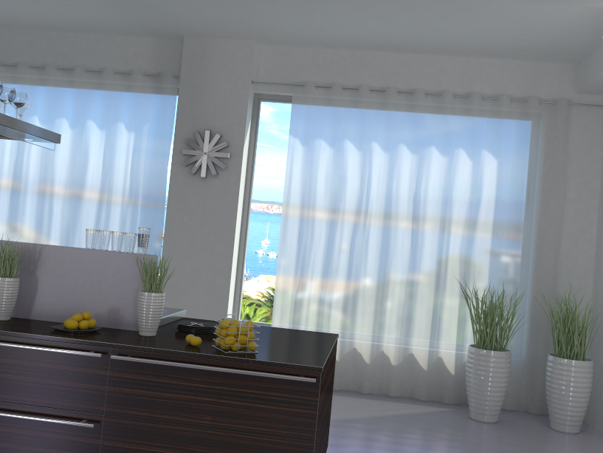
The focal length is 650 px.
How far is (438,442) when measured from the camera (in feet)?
16.9

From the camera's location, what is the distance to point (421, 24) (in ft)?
19.1

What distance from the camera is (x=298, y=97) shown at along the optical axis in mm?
6806

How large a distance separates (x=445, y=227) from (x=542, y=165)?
115cm

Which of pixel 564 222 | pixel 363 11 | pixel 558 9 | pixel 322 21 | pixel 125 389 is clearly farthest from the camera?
pixel 564 222

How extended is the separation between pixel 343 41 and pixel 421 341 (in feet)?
10.2

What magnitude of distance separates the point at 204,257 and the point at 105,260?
9.45 ft

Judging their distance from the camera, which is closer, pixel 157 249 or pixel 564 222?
pixel 564 222

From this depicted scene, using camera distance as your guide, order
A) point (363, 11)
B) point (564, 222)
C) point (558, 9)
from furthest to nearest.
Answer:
point (564, 222), point (363, 11), point (558, 9)

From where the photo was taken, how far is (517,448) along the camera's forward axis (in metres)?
5.15

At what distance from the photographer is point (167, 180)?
23.4ft

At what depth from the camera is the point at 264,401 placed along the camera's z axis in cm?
328

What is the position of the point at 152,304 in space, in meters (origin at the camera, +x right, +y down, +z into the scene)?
(-0.83, 0.43, 3.68)

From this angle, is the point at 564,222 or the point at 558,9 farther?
the point at 564,222

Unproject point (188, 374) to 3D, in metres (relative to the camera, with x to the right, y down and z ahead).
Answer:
(-0.57, 0.75, 3.33)

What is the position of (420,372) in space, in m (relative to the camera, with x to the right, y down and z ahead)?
(1.18, 1.45, 6.52)

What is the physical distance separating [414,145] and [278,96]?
1551 millimetres

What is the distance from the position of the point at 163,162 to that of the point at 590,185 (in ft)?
14.3

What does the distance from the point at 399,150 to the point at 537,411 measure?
2.89 m

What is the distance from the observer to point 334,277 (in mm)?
6705

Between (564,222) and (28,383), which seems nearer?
(28,383)

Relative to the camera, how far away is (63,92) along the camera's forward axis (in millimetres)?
7128

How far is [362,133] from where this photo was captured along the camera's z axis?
6654mm
